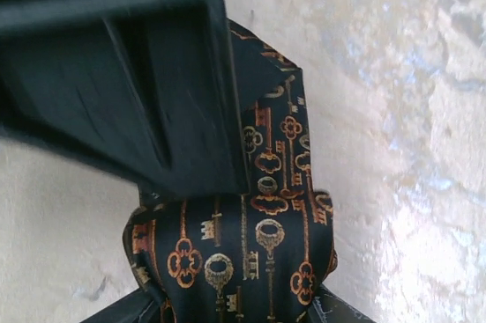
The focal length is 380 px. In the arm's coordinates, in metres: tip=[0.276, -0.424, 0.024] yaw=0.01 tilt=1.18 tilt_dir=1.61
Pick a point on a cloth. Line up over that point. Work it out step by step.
Cloth: at (232, 257)
Where the gripper would land: (241, 266)
Gap right in the picture: about 0.002 m
Gap up in the picture: about -0.005 m (as if seen from straight overhead; perspective puts the point's pixel above the landing spot)
Picture right, in the arm's axes = (cos(yaw), sin(yaw)) = (cos(0.01), sin(0.01)) = (1.000, 0.010)
Picture up, in the arm's axes = (-sin(yaw), cos(yaw)) = (-0.010, 1.000)
Move = gap right * picture right + gap up * picture up = 0.002 * (1.000, 0.010) + (-0.005) * (-0.010, 1.000) = (0.002, -0.005) m
Goal = tip + move = (0.276, -0.424) + (0.002, -0.005) = (0.278, -0.429) m
Length of the move = sqrt(0.002^2 + (-0.005)^2) = 0.005 m
Already lined up (within 0.02 m)? 0.005 < 0.02, so yes
